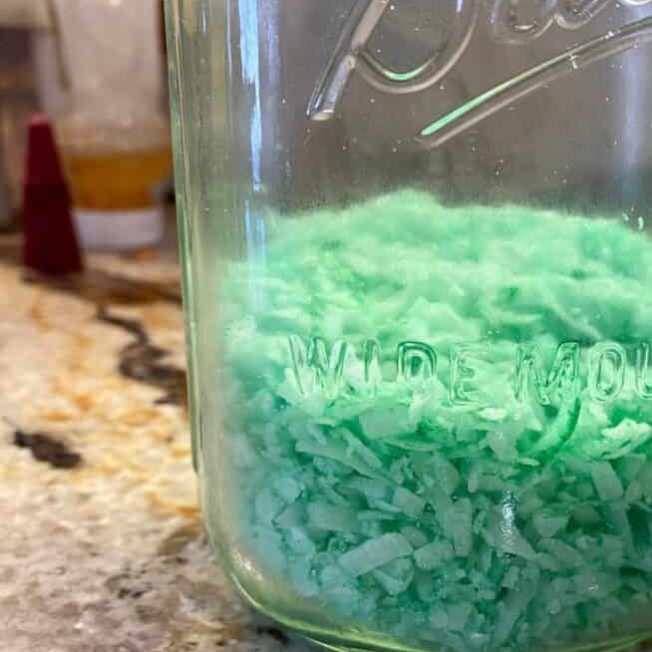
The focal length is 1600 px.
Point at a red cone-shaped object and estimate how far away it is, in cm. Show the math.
Position in the image: (47, 205)
Edge pixels: (37, 115), (55, 275)
Size in pixels = sqrt((55 - 37)^2 + (275 - 115)^2) = 161 px
Physical size ≈ 4.9 cm
Depth = focal length * physical size / size in pixels = 1600 * 4.9 / 161 = 48.7 cm
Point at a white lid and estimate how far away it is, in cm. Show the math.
Position in the image: (119, 228)
Edge pixels: (76, 228), (163, 227)
Size in pixels = sqrt((163 - 76)^2 + (228 - 227)^2) = 87 px
Physical size ≈ 2.9 cm
Depth = focal length * physical size / size in pixels = 1600 * 2.9 / 87 = 53.3 cm
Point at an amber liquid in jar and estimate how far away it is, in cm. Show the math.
Position in the image: (116, 176)
Edge pixels: (68, 181), (169, 172)
Size in pixels = sqrt((169 - 68)^2 + (181 - 172)^2) = 101 px
Physical size ≈ 3.3 cm
Depth = focal length * physical size / size in pixels = 1600 * 3.3 / 101 = 52.3 cm
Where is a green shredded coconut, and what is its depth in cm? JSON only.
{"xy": [481, 425], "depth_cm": 24.4}
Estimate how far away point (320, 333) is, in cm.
24.7
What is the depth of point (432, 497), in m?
0.245
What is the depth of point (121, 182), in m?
0.521
